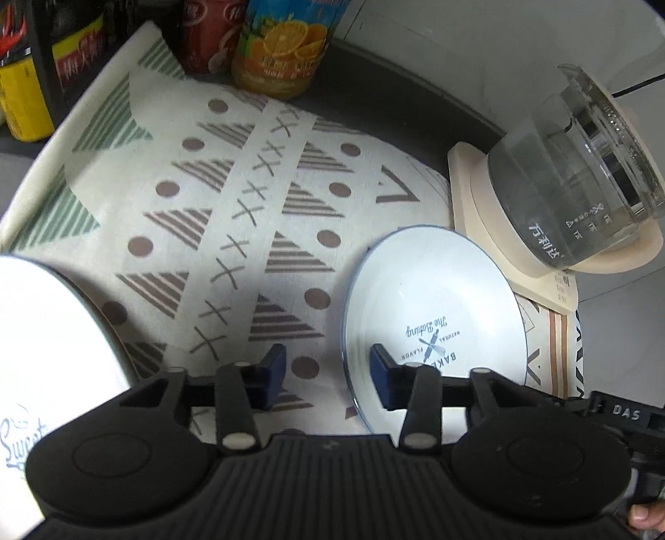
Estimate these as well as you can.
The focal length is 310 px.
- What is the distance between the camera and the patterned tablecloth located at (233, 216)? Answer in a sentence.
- The patterned tablecloth located at (233, 216) is at a depth of 19.7 cm.
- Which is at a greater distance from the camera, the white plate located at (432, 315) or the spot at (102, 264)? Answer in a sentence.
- When the white plate located at (432, 315) and the spot at (102, 264) are compared by camera distance, the farther is the white plate located at (432, 315).
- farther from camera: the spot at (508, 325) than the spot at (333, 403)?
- yes
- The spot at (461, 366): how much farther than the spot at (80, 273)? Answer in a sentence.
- The extra depth of the spot at (461, 366) over the spot at (80, 273) is 7.6 cm.
